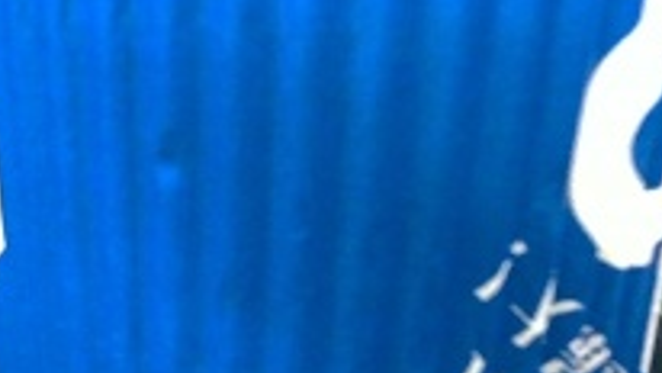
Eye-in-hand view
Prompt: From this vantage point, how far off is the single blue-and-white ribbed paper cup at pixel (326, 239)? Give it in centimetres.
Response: around 4.7 centimetres

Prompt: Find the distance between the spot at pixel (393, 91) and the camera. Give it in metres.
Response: around 0.046 metres

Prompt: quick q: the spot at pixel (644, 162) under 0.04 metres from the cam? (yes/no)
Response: no

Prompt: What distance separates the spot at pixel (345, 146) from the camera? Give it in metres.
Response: around 0.046 metres

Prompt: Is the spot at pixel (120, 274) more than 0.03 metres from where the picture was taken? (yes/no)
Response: yes

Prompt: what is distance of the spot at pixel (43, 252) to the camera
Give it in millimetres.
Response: around 52 millimetres

